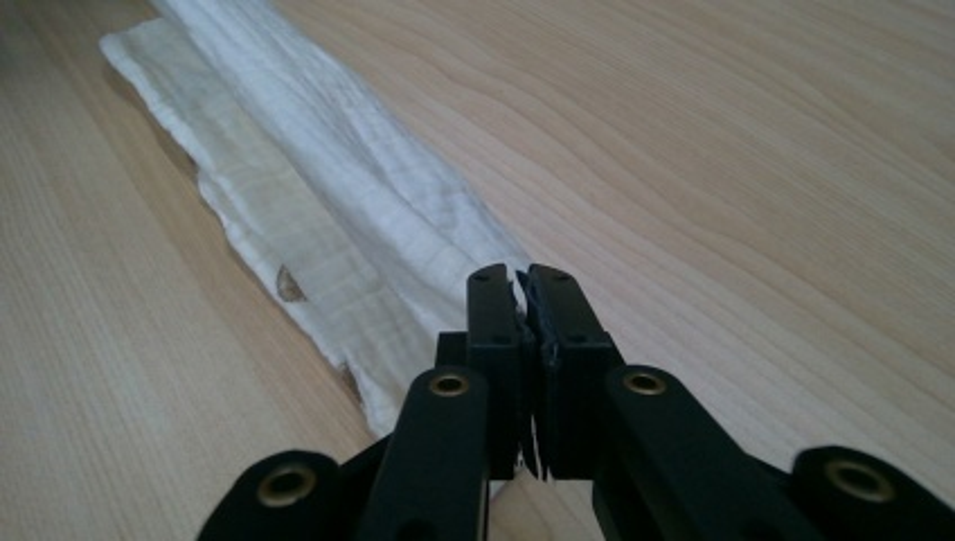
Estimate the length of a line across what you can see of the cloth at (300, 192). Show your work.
Physical span ≈ 8.7 cm
Endpoints: (232, 245), (395, 121)
Apparent span = √((395 − 232)² + (245 − 121)²) = 205 px
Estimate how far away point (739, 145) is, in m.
0.214
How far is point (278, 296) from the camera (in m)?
0.175
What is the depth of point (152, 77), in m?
0.239
